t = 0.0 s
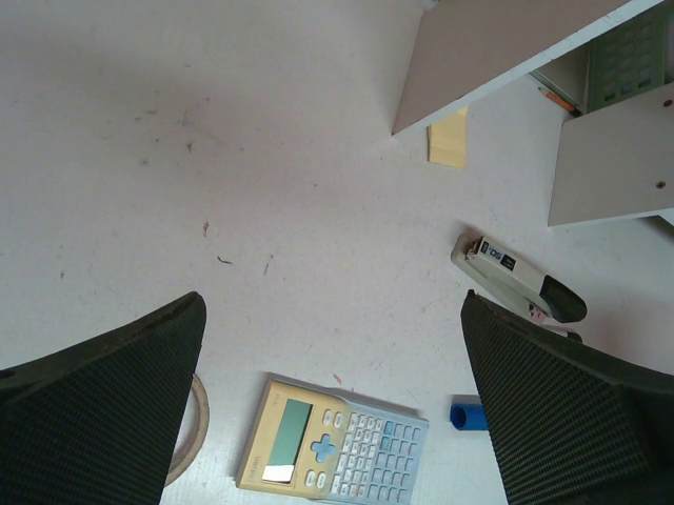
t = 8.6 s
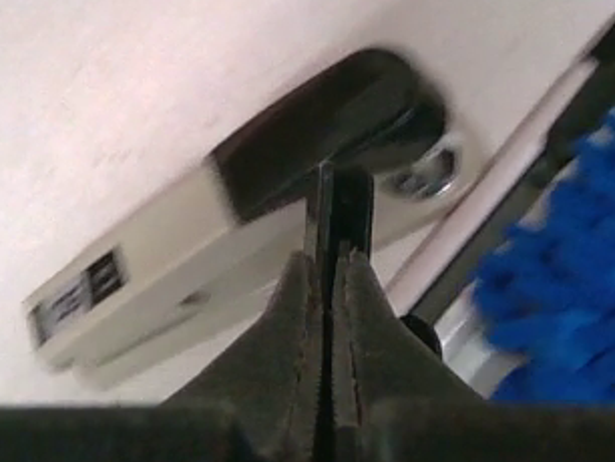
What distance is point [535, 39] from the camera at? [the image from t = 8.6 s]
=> It's 25.6 cm away.
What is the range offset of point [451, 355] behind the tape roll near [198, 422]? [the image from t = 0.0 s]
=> 12.2 cm more distance.
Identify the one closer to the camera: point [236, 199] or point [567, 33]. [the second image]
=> Point [236, 199], by the look of it.
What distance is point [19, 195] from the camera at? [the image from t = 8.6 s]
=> The camera is 30.8 cm from point [19, 195].
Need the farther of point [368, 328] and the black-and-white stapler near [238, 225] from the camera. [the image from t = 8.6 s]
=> The black-and-white stapler near [238, 225] lies farther out.
